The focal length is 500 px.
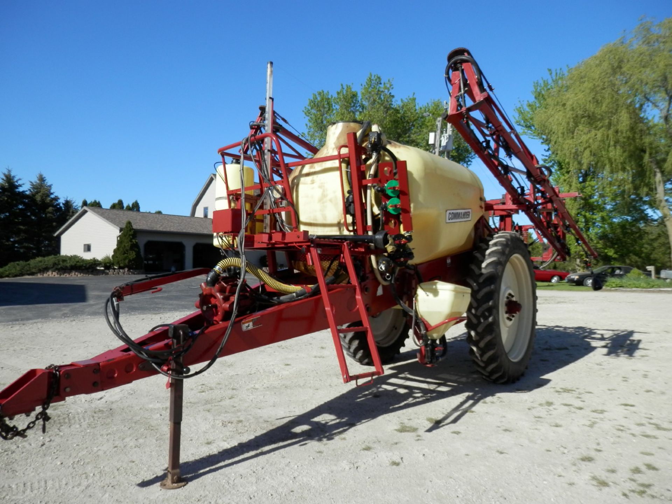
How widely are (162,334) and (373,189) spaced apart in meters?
2.06

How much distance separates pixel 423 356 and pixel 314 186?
182 cm

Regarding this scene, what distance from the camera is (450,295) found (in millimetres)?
4328

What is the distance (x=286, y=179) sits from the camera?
4.30 m

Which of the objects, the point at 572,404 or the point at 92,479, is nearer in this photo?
the point at 92,479

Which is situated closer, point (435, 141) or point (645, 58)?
point (435, 141)

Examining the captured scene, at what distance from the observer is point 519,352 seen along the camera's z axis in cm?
588

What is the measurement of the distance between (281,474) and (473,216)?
342 cm

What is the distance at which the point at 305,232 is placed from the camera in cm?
387

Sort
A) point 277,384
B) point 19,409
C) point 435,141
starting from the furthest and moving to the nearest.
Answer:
1. point 435,141
2. point 277,384
3. point 19,409

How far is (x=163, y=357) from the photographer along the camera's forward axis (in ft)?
9.92

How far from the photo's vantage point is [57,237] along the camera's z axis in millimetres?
38656

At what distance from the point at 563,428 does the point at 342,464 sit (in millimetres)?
1880

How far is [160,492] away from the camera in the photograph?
9.49 ft

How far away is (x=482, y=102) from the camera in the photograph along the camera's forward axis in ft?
21.0

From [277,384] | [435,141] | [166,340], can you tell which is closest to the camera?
[166,340]

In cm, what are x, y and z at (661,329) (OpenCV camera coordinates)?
(577, 137, 881)

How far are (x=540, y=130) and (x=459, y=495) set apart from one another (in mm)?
27762

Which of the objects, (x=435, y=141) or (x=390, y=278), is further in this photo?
(x=435, y=141)

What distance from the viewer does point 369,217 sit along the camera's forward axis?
4.29 metres

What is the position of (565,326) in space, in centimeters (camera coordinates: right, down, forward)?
(440, 143, 956)

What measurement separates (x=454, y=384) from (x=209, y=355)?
3002mm

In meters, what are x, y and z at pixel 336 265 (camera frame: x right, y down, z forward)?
(0.00, 0.12, 4.55)
